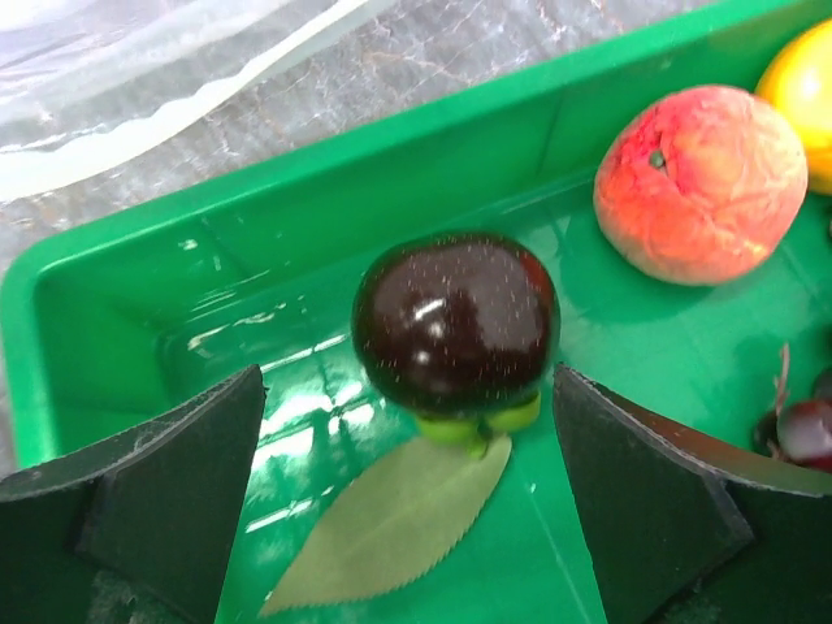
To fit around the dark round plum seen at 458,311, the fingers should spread 6.1 centimeters.
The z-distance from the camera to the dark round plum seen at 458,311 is 14.0 centimeters.
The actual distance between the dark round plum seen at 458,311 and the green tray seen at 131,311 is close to 11.9 centimeters.
